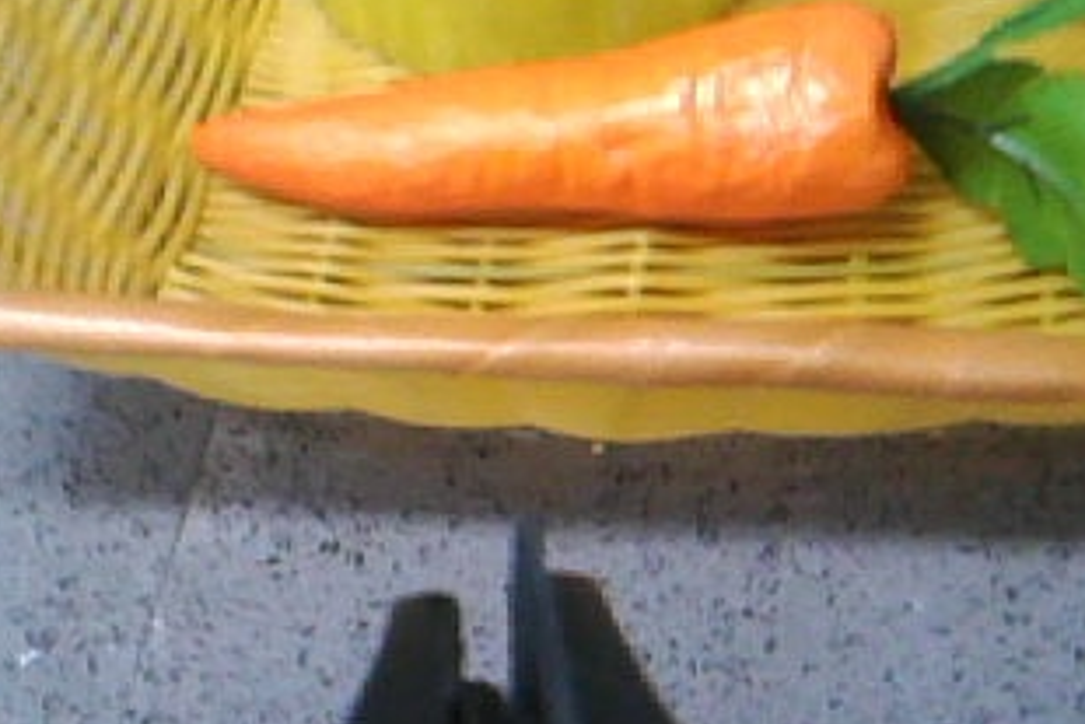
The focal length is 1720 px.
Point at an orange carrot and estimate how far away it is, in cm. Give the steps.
Pixel: (747, 117)
Edge pixels: (268, 192), (887, 99)
Size in the image = sqrt((887 - 268)**2 + (192 - 99)**2) = 626 px
Actual size ~ 12.2 cm
Distance = focal length * actual size / size in the image = 1720 * 12.2 / 626 = 33.5 cm
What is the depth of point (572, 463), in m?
0.33
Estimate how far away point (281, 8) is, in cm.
40.2
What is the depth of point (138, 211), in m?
0.34
